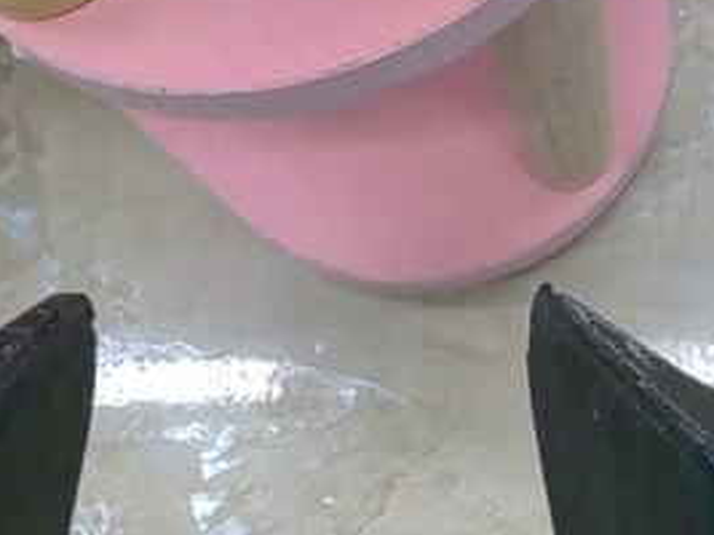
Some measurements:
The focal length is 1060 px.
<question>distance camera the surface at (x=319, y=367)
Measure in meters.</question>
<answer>~0.387 m.</answer>
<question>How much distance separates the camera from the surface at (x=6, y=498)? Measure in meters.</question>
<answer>~0.109 m.</answer>
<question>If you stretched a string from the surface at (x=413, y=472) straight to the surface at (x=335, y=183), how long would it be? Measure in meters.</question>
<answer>~0.104 m.</answer>
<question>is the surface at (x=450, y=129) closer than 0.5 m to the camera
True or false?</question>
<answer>True.</answer>
